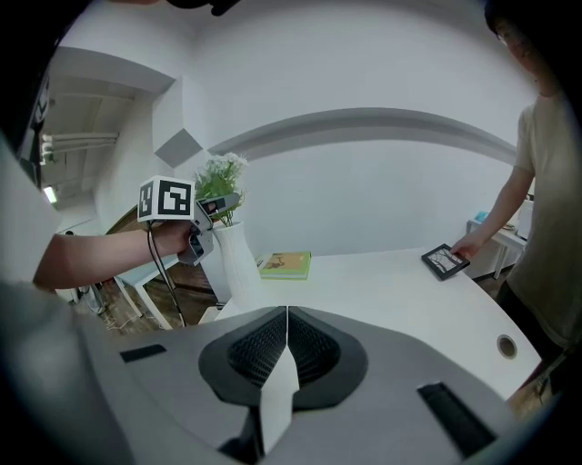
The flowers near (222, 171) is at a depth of 9.8 inches.
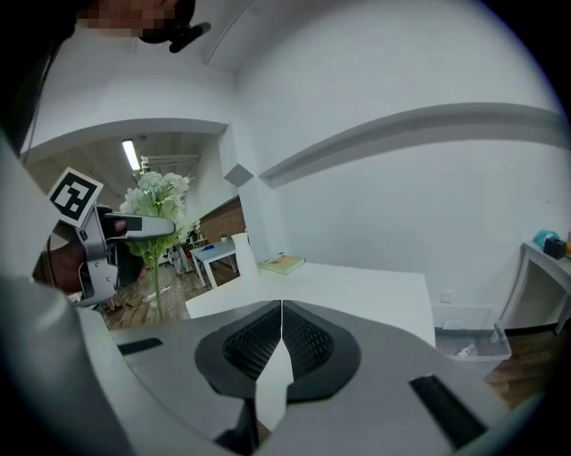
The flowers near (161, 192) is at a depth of 6.7 inches.
